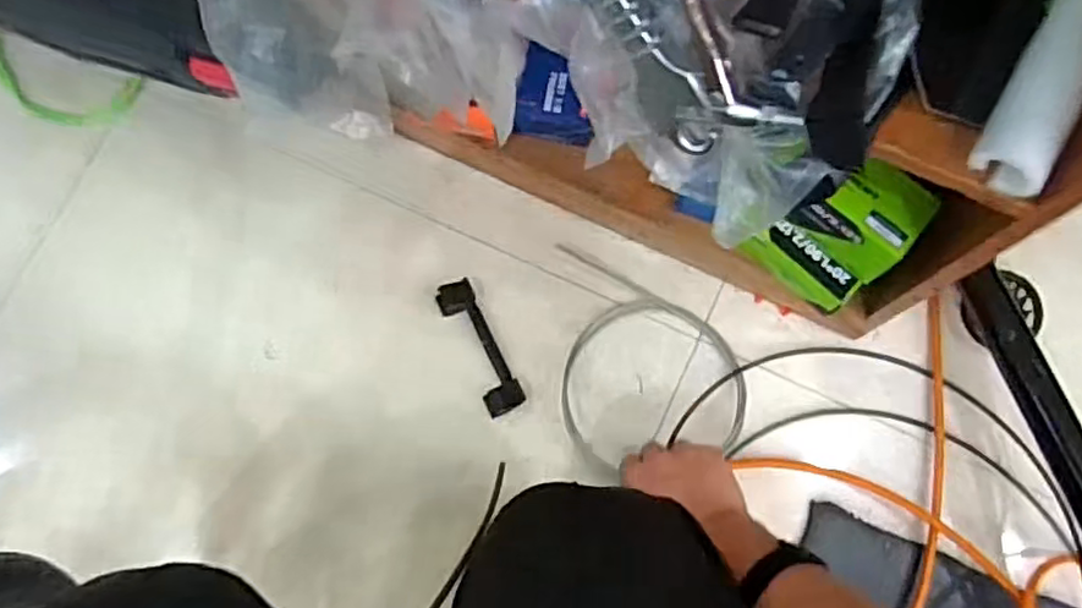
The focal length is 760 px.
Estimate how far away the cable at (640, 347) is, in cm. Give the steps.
Opposite edges: (601, 260), (601, 478)
Real span ≈ 20.1 cm
Span in pixels = 478 - 260 = 218 px
Distance from the camera = focal length · real span / span in pixels = 760 · 20.1 / 218 = 70.1 cm
